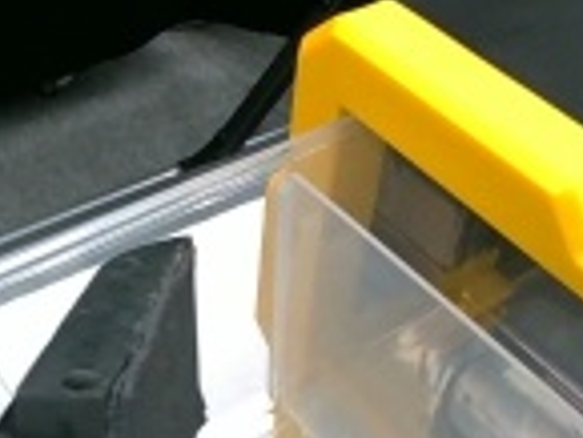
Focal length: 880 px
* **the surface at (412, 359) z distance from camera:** 16.2 cm
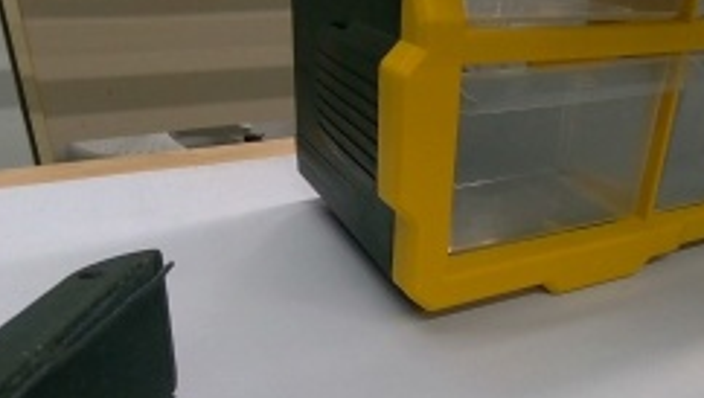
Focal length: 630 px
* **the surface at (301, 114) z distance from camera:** 34.8 cm
